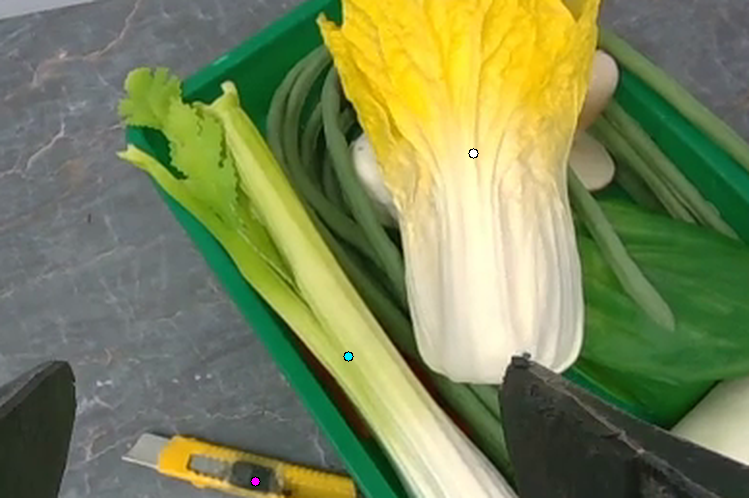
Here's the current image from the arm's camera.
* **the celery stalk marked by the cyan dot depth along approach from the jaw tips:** 12.2 cm.
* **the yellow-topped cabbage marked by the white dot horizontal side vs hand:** Right.
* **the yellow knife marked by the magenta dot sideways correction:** 1.8 cm left.
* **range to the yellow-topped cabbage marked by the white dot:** 32.2 cm.
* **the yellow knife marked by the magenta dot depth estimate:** 40.9 cm.
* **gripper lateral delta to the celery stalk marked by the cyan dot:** 2.9 cm right.
